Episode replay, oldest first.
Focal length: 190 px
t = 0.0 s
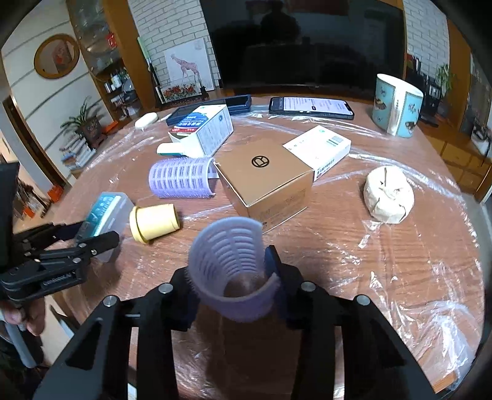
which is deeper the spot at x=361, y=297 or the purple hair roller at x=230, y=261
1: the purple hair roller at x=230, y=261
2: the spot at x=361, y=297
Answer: 1
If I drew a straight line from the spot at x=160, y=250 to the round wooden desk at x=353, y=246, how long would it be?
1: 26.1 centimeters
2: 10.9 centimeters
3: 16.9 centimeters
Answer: 3
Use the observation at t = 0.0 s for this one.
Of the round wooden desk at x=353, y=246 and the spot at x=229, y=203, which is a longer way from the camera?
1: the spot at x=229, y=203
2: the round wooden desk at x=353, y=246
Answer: 1
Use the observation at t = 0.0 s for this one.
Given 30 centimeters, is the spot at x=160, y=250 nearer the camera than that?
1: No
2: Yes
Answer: 2
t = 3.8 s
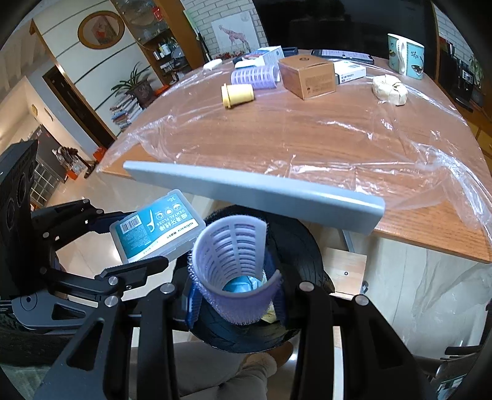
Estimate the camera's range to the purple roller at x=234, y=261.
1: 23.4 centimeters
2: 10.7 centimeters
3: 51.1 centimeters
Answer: 2
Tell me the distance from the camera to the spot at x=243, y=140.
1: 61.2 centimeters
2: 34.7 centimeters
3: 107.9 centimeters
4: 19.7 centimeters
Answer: 4
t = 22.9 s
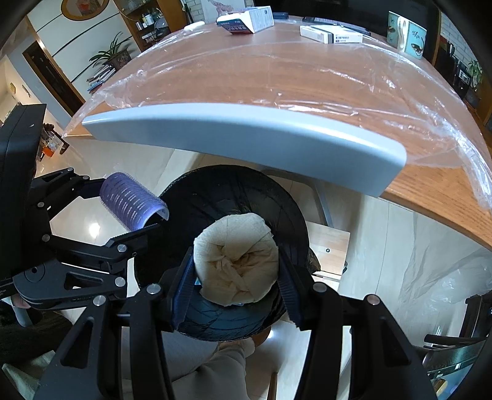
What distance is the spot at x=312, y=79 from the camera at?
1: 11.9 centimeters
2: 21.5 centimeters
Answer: 1
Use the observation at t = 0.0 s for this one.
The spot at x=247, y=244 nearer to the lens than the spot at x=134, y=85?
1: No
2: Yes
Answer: 2
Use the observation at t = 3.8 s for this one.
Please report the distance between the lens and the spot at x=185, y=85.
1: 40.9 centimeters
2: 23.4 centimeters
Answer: 1
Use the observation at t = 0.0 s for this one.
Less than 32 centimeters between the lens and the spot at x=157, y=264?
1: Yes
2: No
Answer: 1
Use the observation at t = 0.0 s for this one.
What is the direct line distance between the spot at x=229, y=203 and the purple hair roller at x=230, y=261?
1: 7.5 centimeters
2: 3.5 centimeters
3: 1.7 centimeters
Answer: 1
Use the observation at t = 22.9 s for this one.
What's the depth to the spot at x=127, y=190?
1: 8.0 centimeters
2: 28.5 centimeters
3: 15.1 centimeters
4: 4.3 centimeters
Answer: 3
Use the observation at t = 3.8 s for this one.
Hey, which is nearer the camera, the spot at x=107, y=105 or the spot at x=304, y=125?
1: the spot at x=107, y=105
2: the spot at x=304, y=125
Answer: 2
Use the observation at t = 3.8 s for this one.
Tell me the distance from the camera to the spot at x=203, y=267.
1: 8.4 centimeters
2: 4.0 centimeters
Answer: 1
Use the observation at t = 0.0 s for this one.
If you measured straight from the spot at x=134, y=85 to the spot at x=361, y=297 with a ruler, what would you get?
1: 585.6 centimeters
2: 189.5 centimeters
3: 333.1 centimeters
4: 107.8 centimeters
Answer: 2
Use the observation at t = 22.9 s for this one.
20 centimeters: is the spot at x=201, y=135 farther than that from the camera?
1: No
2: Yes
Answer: 1
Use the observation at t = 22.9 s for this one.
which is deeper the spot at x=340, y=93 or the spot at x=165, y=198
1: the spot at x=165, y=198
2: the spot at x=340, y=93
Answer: 1
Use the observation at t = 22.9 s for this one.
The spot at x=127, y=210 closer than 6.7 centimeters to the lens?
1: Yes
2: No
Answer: 2
